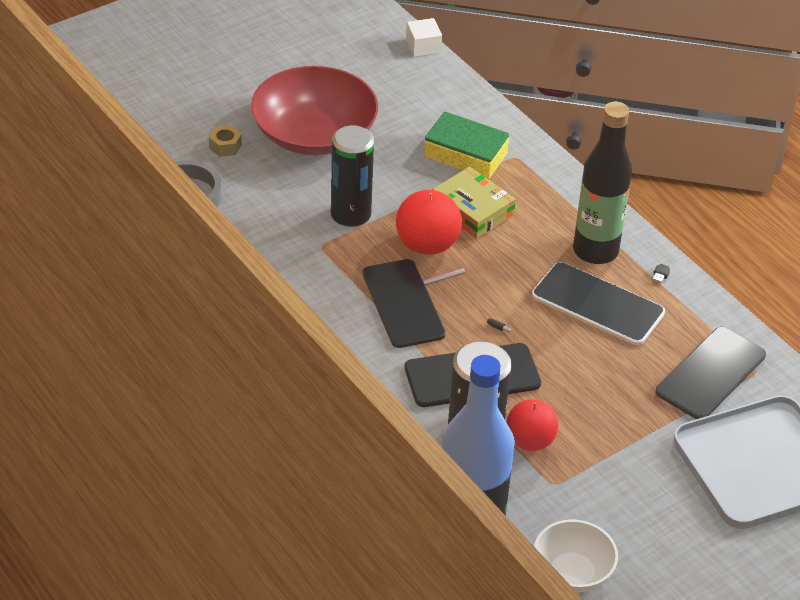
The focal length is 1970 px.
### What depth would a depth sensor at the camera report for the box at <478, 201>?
8.4 ft

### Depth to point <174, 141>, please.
8.7 ft

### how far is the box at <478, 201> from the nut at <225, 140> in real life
1.2 ft

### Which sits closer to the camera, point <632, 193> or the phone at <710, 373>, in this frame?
the phone at <710, 373>

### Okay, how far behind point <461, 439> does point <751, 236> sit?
4.8 ft

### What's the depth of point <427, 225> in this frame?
8.1 ft

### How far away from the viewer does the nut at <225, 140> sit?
8.7 ft

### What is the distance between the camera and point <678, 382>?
7.8 ft

